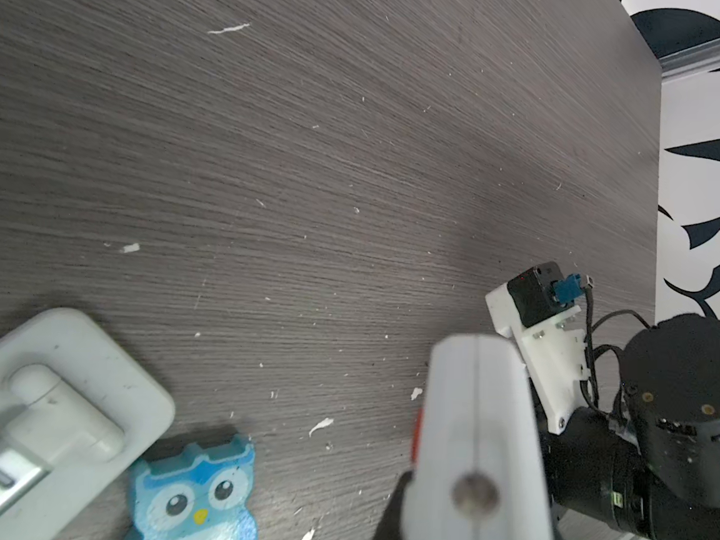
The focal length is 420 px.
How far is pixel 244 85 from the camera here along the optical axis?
246 mm

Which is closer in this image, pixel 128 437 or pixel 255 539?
pixel 128 437

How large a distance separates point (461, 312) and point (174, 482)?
21.3 cm

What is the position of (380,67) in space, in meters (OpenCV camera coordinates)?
(0.017, -0.133, 0.296)

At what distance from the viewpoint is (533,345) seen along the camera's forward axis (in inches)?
9.79

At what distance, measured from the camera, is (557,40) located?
1.418 feet

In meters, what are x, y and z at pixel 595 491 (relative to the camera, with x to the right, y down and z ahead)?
(0.130, 0.116, 0.212)

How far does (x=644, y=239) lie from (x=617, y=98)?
8.19 inches

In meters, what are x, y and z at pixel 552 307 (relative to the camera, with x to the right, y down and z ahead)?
(0.123, 0.022, 0.248)

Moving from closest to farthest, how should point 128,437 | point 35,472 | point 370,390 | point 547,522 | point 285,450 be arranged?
point 547,522 < point 35,472 < point 128,437 < point 285,450 < point 370,390

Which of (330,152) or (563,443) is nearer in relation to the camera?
(563,443)

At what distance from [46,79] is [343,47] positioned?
150 millimetres

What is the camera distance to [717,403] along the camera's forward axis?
0.133 meters

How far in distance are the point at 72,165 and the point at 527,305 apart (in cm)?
23.4

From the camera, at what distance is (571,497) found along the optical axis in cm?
22.5

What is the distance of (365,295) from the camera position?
286mm

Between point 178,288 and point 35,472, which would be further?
point 178,288

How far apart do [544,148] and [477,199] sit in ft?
0.423

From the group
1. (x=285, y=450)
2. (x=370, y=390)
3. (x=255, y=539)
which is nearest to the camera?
(x=255, y=539)

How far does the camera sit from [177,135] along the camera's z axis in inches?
9.04

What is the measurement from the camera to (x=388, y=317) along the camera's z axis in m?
0.297

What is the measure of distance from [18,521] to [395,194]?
22.9cm

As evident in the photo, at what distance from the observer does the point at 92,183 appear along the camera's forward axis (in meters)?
0.212
